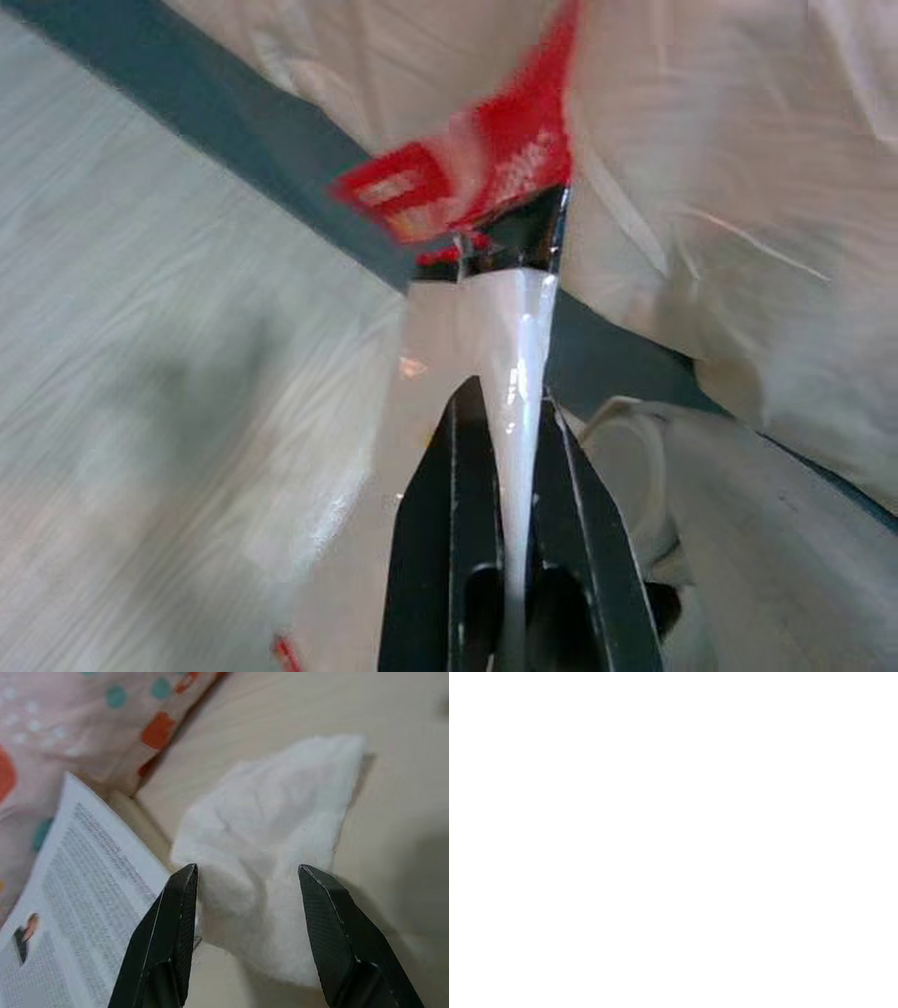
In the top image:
Query: depth of pixel [635, 593]
Answer in a sentence.
Result: Its depth is about 6.6 centimetres.
Query: depth of the red-printed wrapper at [470, 156]
Answer in a sentence.
Result: Its depth is about 11.6 centimetres.
Query: depth of pixel [402, 102]
Answer in a sentence.
Result: Its depth is about 38.1 centimetres.
Query: depth of pixel [695, 34]
Answer in a sentence.
Result: Its depth is about 24.6 centimetres.
Query: depth of pixel [333, 100]
Answer in a sentence.
Result: Its depth is about 42.6 centimetres.
Query: depth of pixel [605, 265]
Answer in a sentence.
Result: Its depth is about 37.1 centimetres.
Query: Guess how far pixel [695, 113] is from the lens. Tell me briefly.
Result: Roughly 26.9 centimetres from the viewpoint.
Query: Now find how far the red-printed wrapper at [470, 156] is from pixel [333, 100]. Tell me briefly.
Result: Best guess: 35.1 centimetres.
